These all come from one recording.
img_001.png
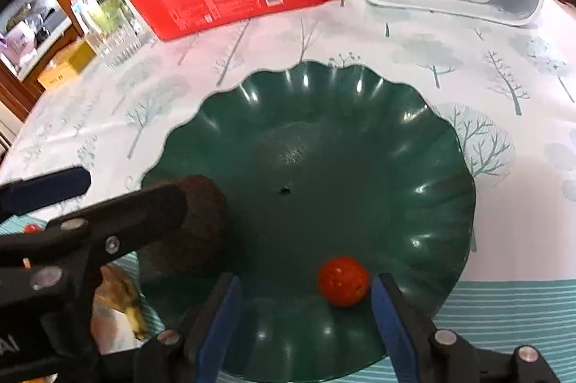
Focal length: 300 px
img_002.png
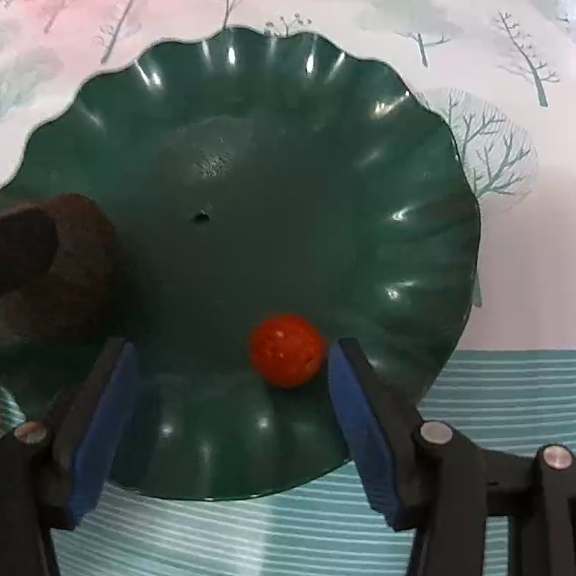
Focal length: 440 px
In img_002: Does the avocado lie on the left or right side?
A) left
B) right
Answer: A
